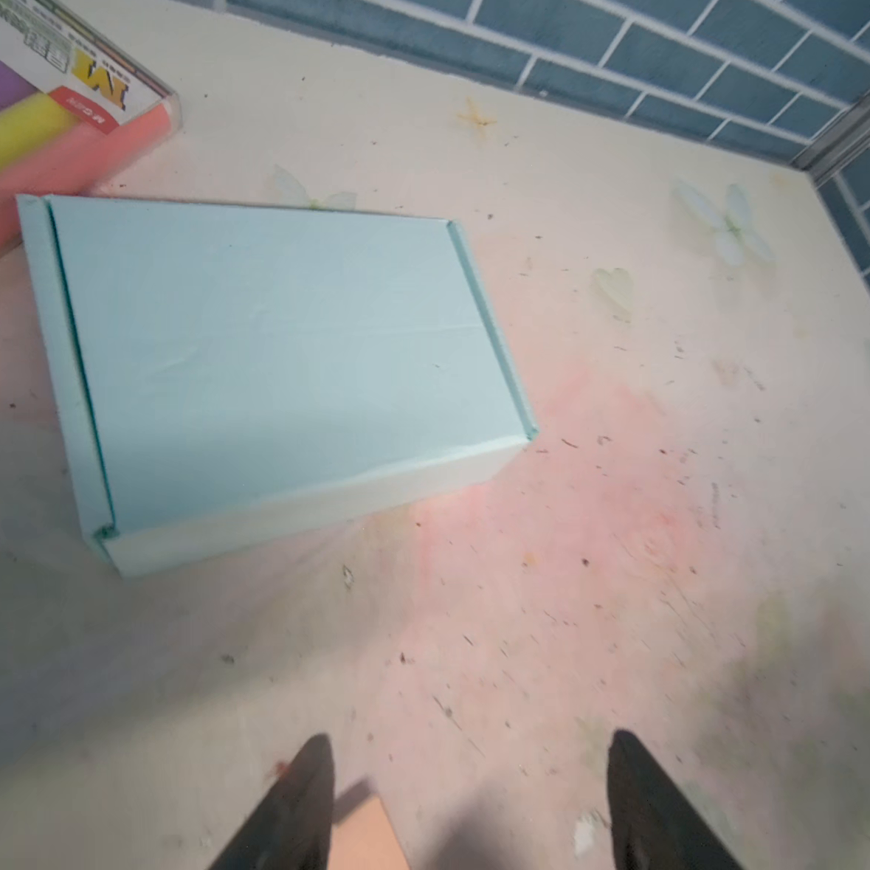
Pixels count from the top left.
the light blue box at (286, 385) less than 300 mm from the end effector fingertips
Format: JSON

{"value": true}

